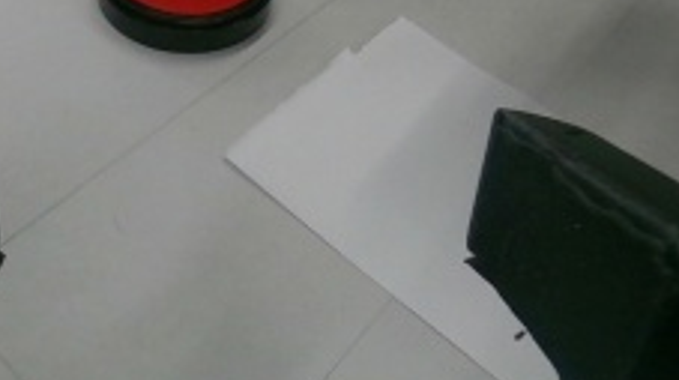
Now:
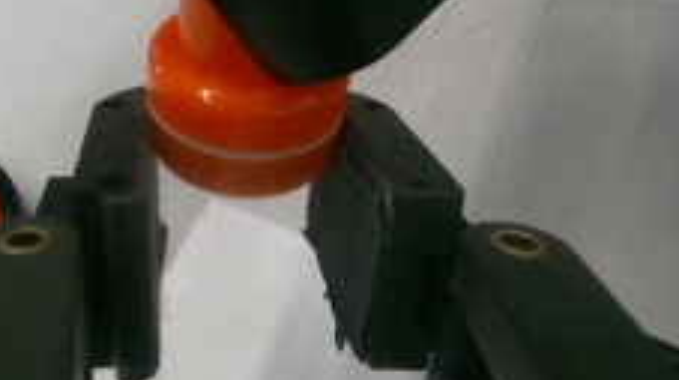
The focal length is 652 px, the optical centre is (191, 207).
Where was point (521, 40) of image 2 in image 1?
[622, 6]
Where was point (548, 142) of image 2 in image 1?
[626, 62]
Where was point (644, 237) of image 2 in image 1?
[673, 127]
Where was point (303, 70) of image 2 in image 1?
moved
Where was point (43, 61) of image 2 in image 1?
out of view
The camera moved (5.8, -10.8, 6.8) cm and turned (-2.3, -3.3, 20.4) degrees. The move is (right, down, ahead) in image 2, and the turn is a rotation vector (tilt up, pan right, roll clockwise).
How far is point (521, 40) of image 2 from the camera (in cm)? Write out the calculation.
Same point in image 1: (622, 6)
Lens distortion: small
Corrected for the turn = (622, 6) rotated by (2.3, 3.3, -20.4) degrees = (577, -184)
Parallax in y = -184 - 40 = -224 px
Pixels from centre = -184 - 207 = -391 px
Depth = (focal length * move down - pixels from centre * move ahead) / parallax = (652 * (-10.8) - (-391) * 6.8) / (-224) = (-7041.6 - (-2658.8)) / (-224) = -4382.8 / (-224) = 19.6 cm
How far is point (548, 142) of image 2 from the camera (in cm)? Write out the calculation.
Same point in image 1: (626, 62)
Lens distortion: small
Corrected for the turn = (626, 62) rotated by (2.3, 3.3, -20.4) degrees = (600, -129)
Parallax in y = -129 - 142 = -271 px
Pixels from centre = -129 - 207 = -336 px
Depth = (focal length * move down - pixels from centre * move ahead) / parallax = (652 * (-10.8) - (-336) * 6.8) / (-271) = (-7041.6 - (-2284.8)) / (-271) = -4756.8 / (-271) = 17.6 cm
